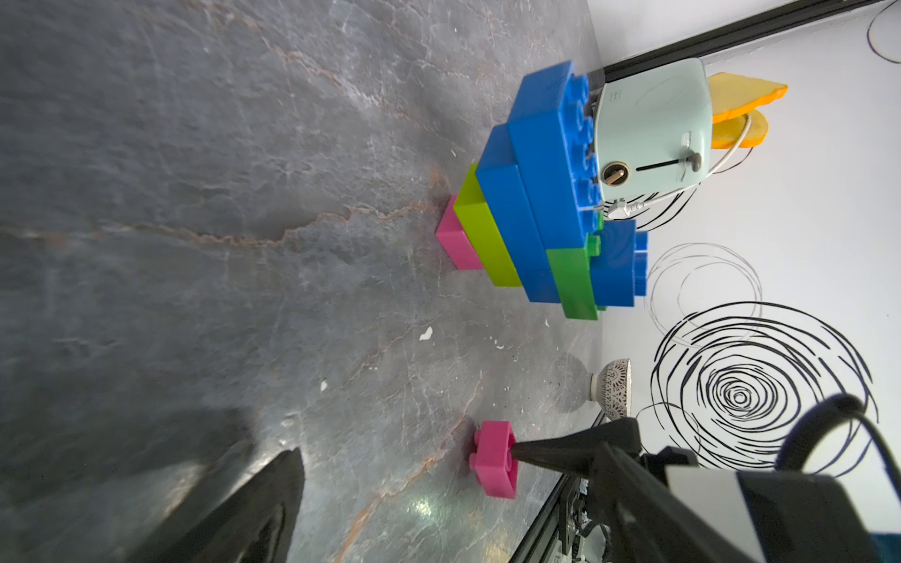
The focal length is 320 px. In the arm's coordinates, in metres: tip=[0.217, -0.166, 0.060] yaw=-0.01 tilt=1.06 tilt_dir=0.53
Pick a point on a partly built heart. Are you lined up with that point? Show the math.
Partly built heart: at (545, 205)
Going straight down, the gripper lands at: (336, 422)
Gap right in the picture ≈ 0.055 m
Gap up in the picture ≈ 0.082 m
Picture right, in the arm's axes = (cos(yaw), sin(yaw)) = (cos(-0.01), sin(-0.01)) = (1.000, -0.010)
Picture up, in the arm's axes = (-sin(yaw), cos(yaw)) = (0.010, 1.000)
Move = gap right * picture right + gap up * picture up = 0.055 * (1.000, -0.010) + 0.082 * (0.010, 1.000) = (0.056, 0.081) m
Goal = tip + move = (0.217, -0.166) + (0.056, 0.081) = (0.273, -0.085) m
Distance to move = sqrt(0.056^2 + 0.081^2) = 0.098 m
Lined up (within 0.02 m)? 0.098 >= 0.02, so no
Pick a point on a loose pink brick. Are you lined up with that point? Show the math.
Loose pink brick: at (496, 465)
Going straight down, the gripper lands at: (336, 422)
Gap right in the picture ≈ 0.100 m
Gap up in the picture ≈ -0.055 m
Picture right, in the arm's axes = (cos(yaw), sin(yaw)) = (cos(-0.01), sin(-0.01)) = (1.000, -0.010)
Picture up, in the arm's axes = (-sin(yaw), cos(yaw)) = (0.010, 1.000)
Move = gap right * picture right + gap up * picture up = 0.100 * (1.000, -0.010) + (-0.055) * (0.010, 1.000) = (0.099, -0.056) m
Goal = tip + move = (0.217, -0.166) + (0.099, -0.056) = (0.316, -0.222) m
Distance to move = sqrt(0.099^2 + (-0.056)^2) = 0.114 m
Lined up (within 0.02 m)? 0.114 >= 0.02, so no
